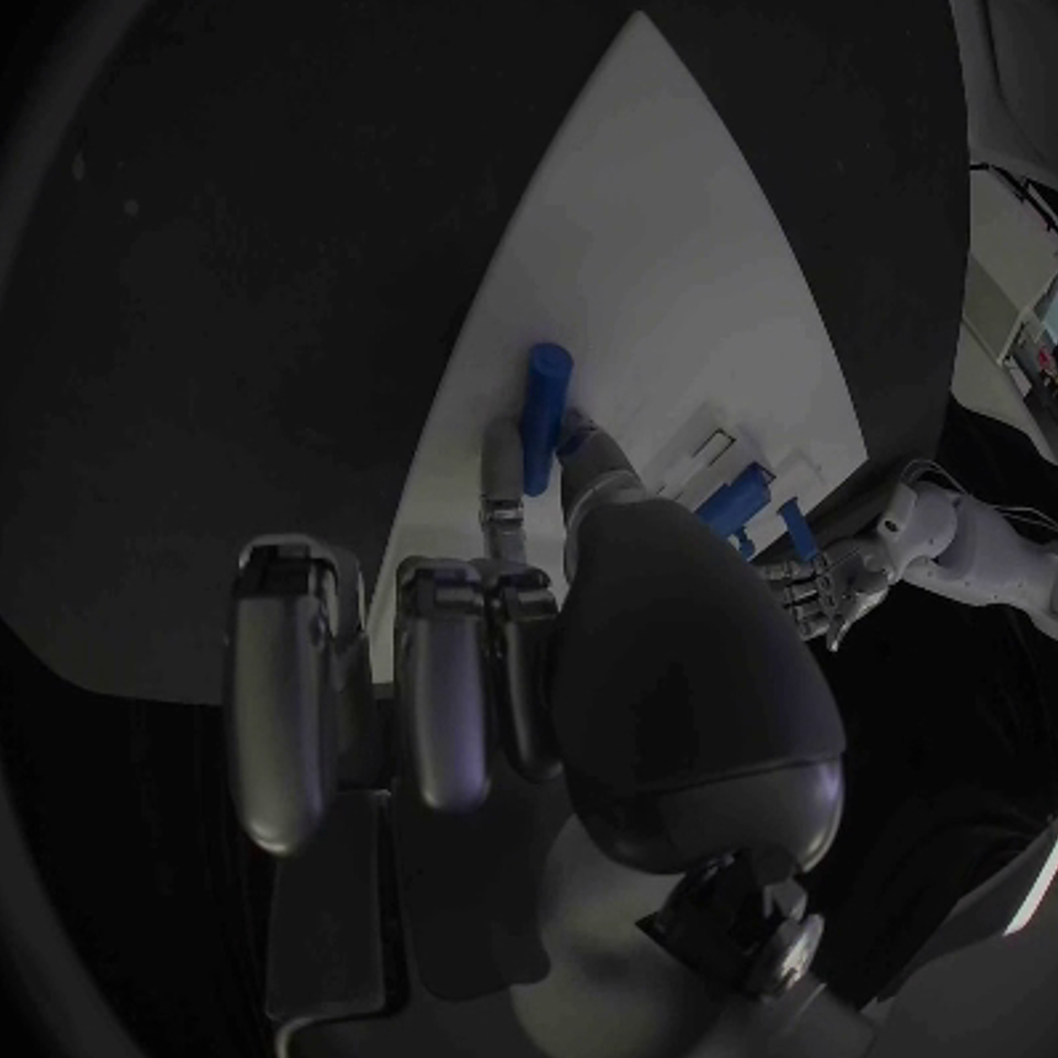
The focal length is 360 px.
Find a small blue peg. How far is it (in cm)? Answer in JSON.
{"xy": [546, 381], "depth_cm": 10.8}
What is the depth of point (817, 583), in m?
0.358
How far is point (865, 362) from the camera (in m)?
0.175
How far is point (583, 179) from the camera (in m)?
0.077
